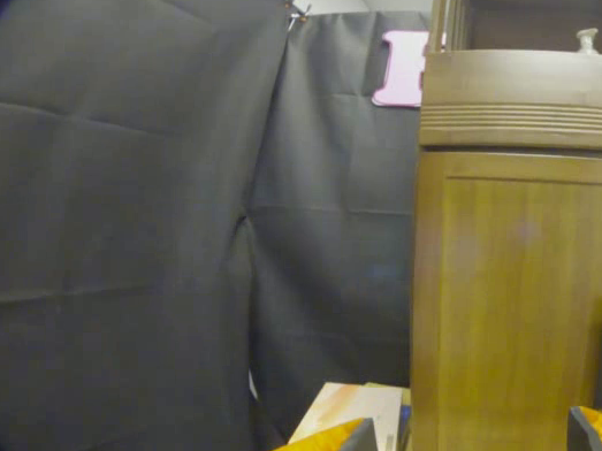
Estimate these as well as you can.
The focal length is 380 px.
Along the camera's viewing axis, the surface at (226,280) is 39.6 in out.
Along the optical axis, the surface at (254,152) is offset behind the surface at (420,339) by 27.1 in.
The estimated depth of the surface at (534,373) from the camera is 14.2 in.
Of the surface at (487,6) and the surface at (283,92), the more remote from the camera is the surface at (283,92).
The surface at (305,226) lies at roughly 42.7 in from the camera.
